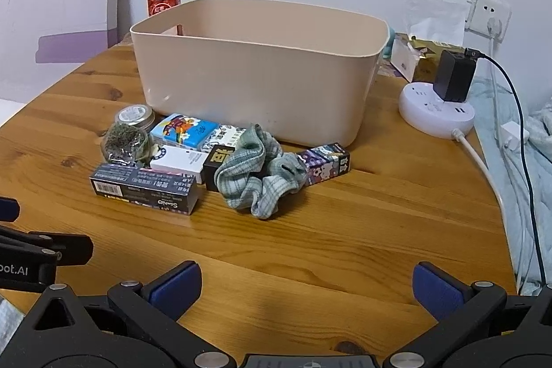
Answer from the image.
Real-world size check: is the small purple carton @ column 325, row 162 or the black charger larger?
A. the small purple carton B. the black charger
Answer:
B
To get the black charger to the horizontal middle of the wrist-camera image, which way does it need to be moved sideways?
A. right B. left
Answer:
B
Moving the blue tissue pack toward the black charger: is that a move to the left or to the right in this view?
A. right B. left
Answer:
A
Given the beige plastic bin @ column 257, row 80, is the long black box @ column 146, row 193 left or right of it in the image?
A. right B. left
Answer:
B
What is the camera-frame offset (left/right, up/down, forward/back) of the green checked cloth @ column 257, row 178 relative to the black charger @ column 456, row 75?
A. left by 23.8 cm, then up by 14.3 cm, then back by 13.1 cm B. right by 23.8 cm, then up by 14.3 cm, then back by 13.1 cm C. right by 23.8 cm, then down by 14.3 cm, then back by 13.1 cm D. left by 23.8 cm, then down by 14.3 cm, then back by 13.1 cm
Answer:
D
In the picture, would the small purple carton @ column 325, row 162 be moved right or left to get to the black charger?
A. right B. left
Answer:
A
